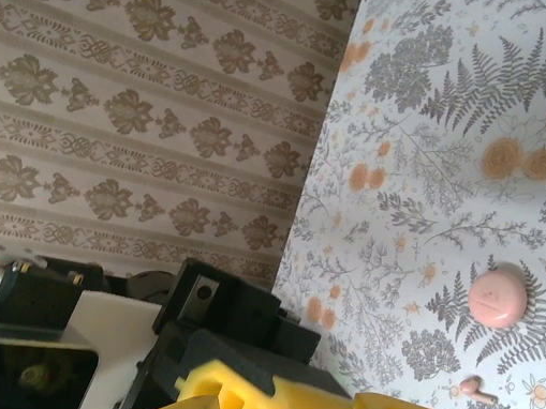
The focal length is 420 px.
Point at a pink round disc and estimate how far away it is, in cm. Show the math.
Pixel: (496, 298)
Endpoints: (468, 307), (525, 288)
Apparent size = √((525 − 468)² + (307 − 288)²) = 60 px
Physical size ≈ 4.8 cm
Depth = focal length × physical size / apparent size = 420 × 4.8 / 60 = 33.6 cm
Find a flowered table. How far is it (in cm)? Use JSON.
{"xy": [472, 104], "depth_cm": 43.2}
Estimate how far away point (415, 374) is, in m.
0.437
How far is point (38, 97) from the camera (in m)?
0.590
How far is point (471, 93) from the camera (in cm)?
43.6
